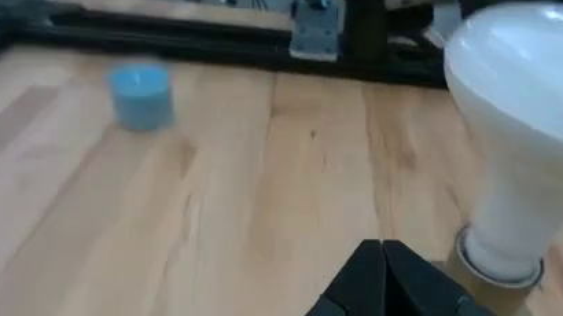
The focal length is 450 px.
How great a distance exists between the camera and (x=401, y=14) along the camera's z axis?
31.2 cm

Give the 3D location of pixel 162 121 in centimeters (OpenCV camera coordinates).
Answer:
(-9.7, -3.0, 39.4)

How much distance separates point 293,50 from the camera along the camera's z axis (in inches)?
19.09

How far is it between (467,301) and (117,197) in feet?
0.961

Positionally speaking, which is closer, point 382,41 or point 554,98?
point 554,98

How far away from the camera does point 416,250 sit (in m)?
0.288

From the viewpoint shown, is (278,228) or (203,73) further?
(203,73)

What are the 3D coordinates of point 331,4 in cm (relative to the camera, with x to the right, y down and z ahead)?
(6.8, -20.1, 59.4)

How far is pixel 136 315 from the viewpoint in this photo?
0.248 m

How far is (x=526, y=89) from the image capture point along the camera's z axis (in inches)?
5.61

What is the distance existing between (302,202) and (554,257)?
18.3 centimetres

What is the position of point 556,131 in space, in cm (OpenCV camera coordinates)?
(8.9, -0.9, 13.3)

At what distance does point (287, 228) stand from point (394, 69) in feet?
0.834

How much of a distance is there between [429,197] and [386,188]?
3.4 cm

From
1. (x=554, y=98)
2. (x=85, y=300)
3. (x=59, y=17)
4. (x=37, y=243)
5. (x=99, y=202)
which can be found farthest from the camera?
(x=59, y=17)

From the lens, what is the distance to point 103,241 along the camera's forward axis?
29.1cm

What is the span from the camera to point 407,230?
304 mm

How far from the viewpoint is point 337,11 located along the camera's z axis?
0.577m

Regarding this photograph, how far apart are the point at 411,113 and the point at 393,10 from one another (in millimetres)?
153

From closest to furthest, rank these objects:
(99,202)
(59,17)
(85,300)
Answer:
(85,300)
(99,202)
(59,17)

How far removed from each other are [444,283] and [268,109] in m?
0.364

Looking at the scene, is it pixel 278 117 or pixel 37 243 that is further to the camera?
pixel 278 117

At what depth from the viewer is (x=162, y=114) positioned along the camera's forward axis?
1.284 feet
